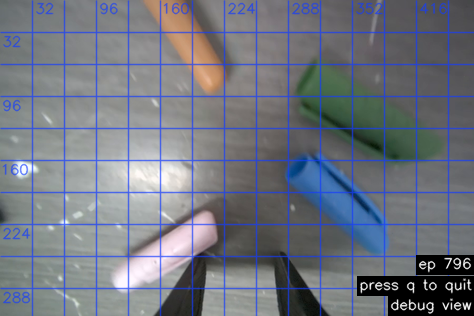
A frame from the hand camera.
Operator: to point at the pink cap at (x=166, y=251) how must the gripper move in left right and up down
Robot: 35mm left; 12mm up
